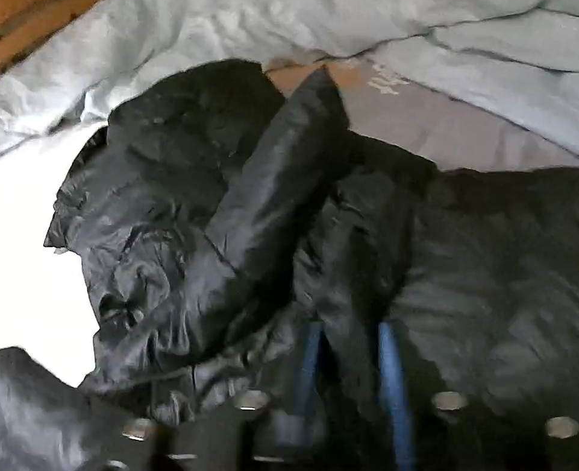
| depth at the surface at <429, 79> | 33.0 centimetres |
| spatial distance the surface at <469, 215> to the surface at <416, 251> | 4.8 centimetres |
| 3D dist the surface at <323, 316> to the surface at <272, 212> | 4.7 centimetres |
